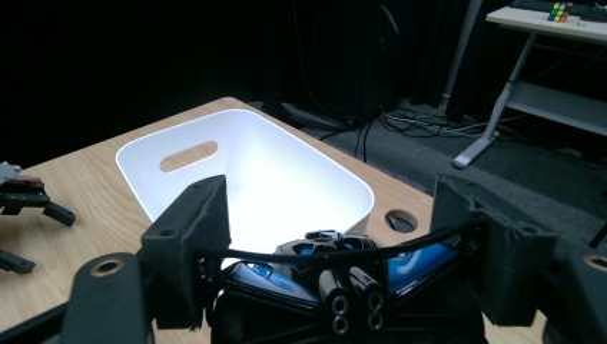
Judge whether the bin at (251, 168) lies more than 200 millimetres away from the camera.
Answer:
yes
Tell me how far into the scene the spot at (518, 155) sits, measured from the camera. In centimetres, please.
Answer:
about 181.9 centimetres
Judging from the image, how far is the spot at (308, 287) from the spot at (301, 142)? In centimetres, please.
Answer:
about 31.0 centimetres
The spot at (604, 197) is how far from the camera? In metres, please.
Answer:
about 1.535 metres
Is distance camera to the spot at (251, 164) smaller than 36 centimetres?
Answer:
no
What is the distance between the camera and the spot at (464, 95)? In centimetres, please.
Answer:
about 201.1 centimetres
